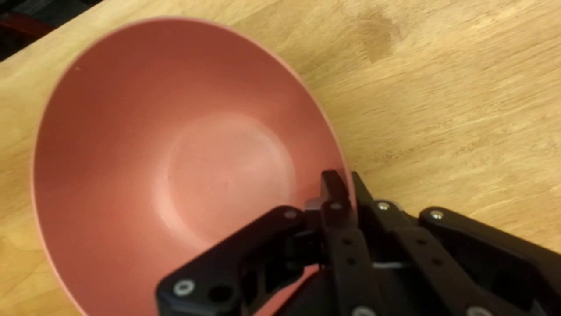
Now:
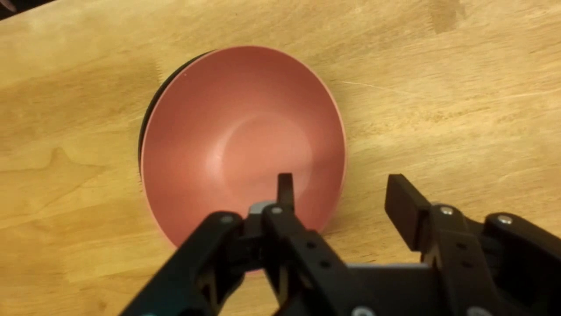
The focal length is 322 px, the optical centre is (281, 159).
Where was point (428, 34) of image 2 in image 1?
[362, 64]
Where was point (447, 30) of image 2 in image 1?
[383, 56]
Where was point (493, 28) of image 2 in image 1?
[436, 47]
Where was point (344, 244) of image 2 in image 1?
hidden
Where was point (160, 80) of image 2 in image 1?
hidden
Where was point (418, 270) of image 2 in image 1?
on the gripper
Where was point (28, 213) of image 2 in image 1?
out of view
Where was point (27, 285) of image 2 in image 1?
out of view
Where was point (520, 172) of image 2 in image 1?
[489, 207]
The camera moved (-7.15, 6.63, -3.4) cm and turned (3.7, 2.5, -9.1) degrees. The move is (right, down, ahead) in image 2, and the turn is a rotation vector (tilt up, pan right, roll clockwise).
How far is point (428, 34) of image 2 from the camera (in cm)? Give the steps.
In image 1: (362, 64)
Lens distortion: small
Without the rotation = (362, 64) rotated by (-3.7, -2.5, 9.1) degrees = (358, 99)
Disparity in x = 358 - 428 = -70 px
Pixels from centre = 358 - 281 = 77 px
Depth = (focal length * move right - pixels from centre * move ahead) / disparity = (322 * (-7.15) - 77 * (-3.4)) / (-70) = (-2302.3 - (-261.8)) / (-70) = -2040.5 / (-70) = 29.1 cm
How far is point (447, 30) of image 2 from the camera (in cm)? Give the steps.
In image 1: (383, 56)
Lens distortion: small
Without the rotation = (383, 56) rotated by (-3.7, -2.5, 9.1) degrees = (379, 95)
Disparity in x = 379 - 447 = -68 px
Pixels from centre = 379 - 281 = 98 px
Depth = (focal length * move right - pixels from centre * move ahead) / disparity = (322 * (-7.15) - 98 * (-3.4)) / (-68) = (-2302.3 - (-333.2)) / (-68) = -1969.1 / (-68) = 29.0 cm
